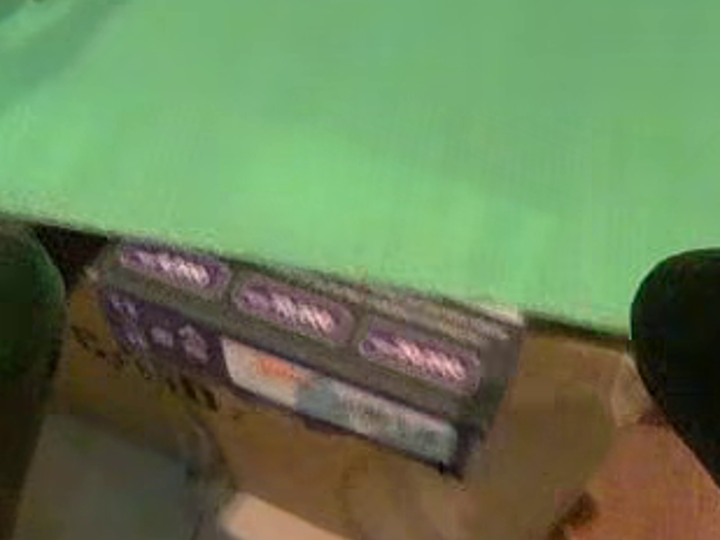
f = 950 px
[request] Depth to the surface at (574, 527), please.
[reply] Somewhere near 788 mm.
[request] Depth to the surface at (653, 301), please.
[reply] Somewhere near 101 mm.
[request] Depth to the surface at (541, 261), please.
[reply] Somewhere near 287 mm.
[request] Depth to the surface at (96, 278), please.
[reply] Somewhere near 296 mm.
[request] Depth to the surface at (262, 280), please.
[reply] Somewhere near 291 mm.
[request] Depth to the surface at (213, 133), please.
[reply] Somewhere near 308 mm.
